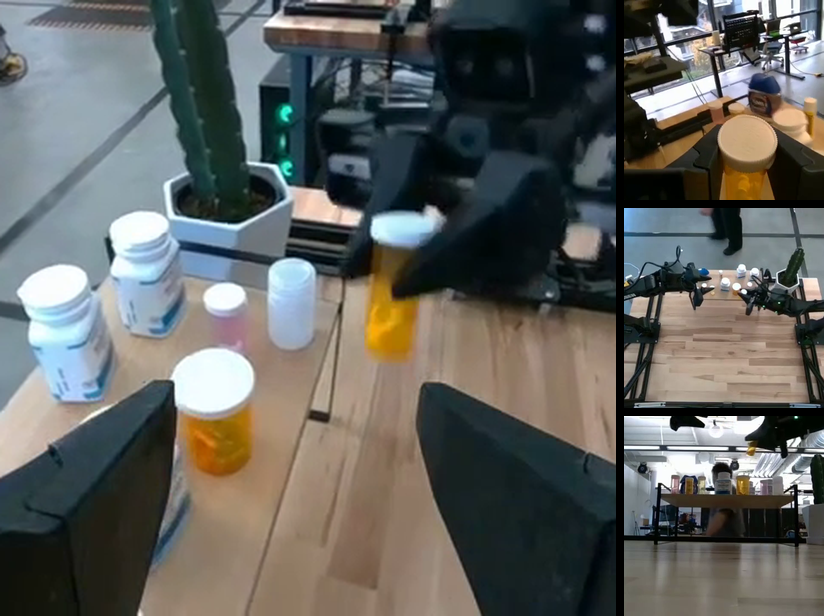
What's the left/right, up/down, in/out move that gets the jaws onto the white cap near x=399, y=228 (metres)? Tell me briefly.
0.047 meters right, 0.010 meters up and 0.130 meters forward in the hand's frame.

